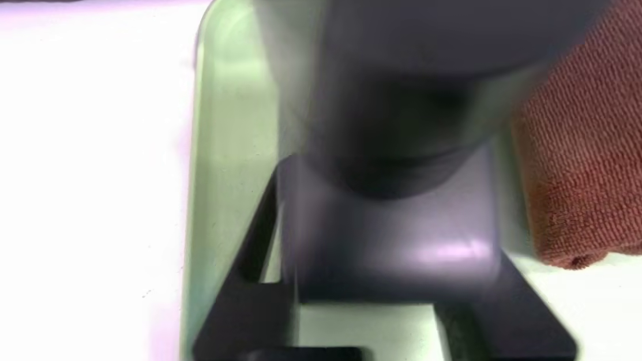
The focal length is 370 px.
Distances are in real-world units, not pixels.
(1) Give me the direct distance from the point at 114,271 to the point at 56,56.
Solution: 11.9 centimetres
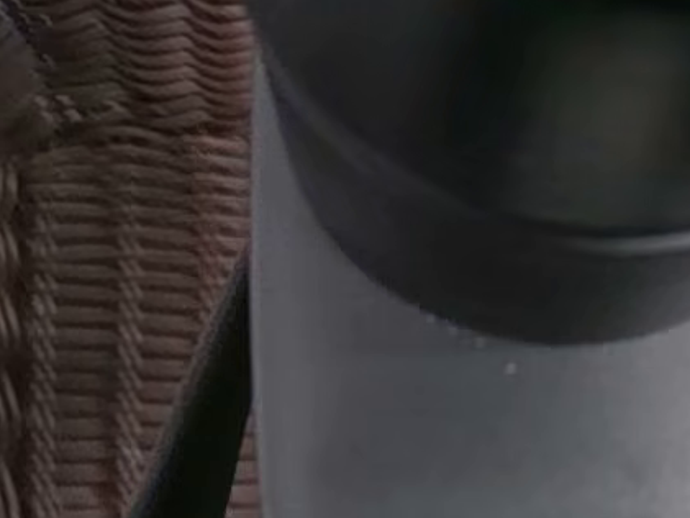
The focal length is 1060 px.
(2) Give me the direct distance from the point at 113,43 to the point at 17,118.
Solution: 3.6 centimetres
